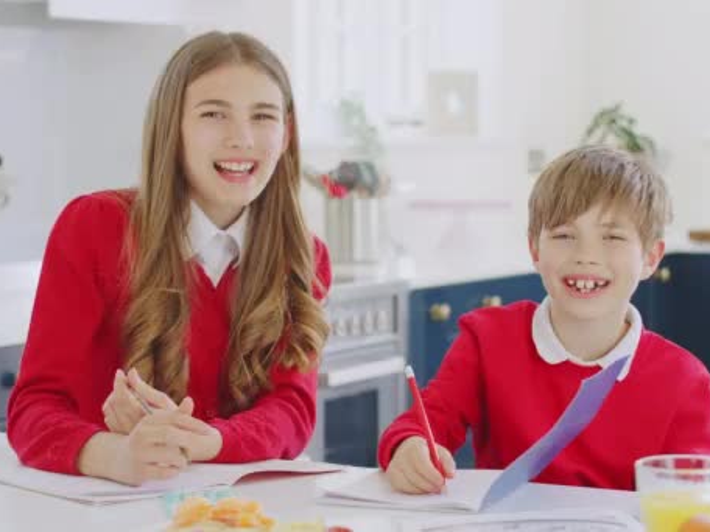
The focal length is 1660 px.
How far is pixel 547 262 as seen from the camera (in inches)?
83.6

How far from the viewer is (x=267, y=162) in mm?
2120

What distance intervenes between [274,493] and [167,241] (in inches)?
17.6

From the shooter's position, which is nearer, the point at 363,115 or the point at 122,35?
the point at 122,35

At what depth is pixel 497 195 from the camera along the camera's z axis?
18.6 ft

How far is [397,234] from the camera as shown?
5.15 m

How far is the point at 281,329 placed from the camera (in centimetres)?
210

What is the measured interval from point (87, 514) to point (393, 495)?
0.32 m

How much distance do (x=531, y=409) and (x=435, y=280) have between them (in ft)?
7.04

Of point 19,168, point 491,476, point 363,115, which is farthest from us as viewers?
point 363,115

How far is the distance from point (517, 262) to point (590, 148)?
99.3 inches

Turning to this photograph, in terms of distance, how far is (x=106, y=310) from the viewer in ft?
6.91

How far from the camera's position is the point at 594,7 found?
19.7ft

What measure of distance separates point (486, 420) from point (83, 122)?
2.05 m

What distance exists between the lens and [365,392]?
4.06 meters

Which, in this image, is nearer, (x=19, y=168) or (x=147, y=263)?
(x=147, y=263)

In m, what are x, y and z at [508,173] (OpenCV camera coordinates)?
(0.53, -0.32, 5.71)

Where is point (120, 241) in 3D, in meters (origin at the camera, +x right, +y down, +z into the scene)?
(-0.30, -0.03, 2.12)

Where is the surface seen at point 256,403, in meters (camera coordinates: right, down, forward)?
(-0.13, 0.18, 2.13)

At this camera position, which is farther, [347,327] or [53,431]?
[347,327]

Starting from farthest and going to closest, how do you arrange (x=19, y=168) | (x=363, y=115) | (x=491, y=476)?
(x=363, y=115)
(x=19, y=168)
(x=491, y=476)

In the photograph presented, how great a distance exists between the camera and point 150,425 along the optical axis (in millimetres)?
1828

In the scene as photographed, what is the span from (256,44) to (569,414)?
763 mm
